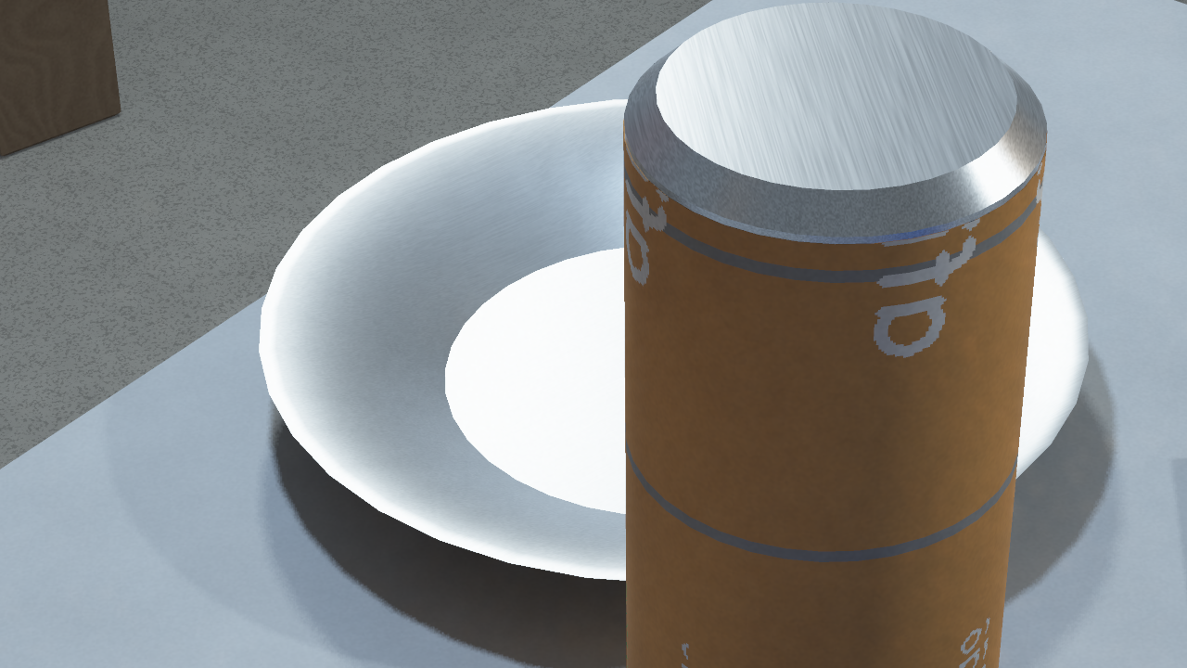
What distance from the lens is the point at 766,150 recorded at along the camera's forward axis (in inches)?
14.16

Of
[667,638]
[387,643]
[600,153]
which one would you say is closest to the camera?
[667,638]

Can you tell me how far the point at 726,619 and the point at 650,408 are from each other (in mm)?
31

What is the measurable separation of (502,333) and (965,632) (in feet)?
0.564

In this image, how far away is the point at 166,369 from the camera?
55.0cm

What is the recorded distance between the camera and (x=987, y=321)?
1.206 feet

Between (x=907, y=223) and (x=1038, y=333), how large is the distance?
18.4 centimetres

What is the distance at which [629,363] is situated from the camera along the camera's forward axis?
1.276 feet

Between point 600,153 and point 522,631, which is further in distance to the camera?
point 600,153

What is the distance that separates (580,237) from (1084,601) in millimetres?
132

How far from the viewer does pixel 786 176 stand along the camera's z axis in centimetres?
35.5

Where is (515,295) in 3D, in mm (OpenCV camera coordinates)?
(-15, -7, 561)

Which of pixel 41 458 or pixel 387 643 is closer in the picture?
pixel 387 643

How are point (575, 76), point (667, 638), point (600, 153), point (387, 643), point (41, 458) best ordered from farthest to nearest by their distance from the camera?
point (575, 76)
point (600, 153)
point (41, 458)
point (387, 643)
point (667, 638)

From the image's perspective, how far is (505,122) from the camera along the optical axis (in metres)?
0.587

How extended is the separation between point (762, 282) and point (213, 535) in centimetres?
18.1

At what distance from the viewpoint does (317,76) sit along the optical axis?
2286mm

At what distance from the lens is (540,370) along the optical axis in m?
0.542

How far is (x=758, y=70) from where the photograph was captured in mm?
375

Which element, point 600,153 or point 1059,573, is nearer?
point 1059,573

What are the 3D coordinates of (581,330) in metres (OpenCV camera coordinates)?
(-0.002, -0.001, 0.552)

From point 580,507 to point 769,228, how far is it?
163mm

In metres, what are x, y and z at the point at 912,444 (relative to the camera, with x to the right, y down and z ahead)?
(0.040, 0.014, 0.372)
